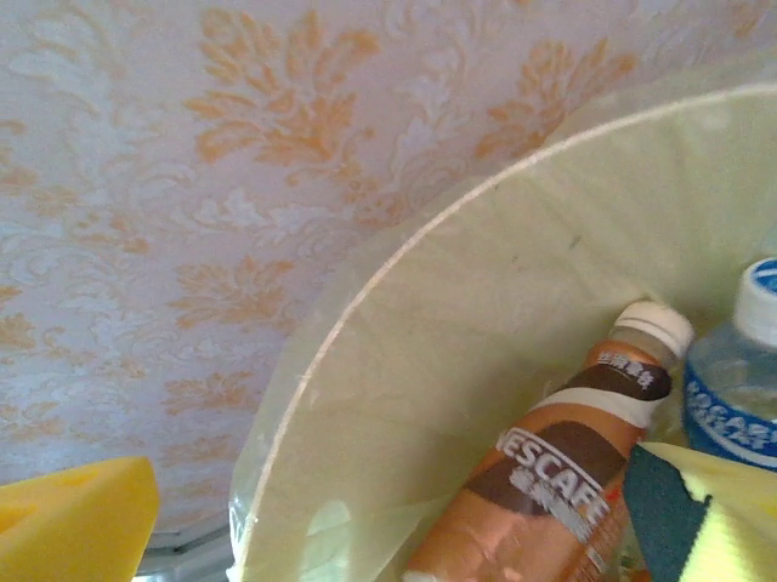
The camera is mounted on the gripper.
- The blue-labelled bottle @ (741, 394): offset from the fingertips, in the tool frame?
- right 13.1 centimeters, down 3.9 centimeters, forward 7.4 centimeters
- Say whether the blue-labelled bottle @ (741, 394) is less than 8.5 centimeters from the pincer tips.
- nope
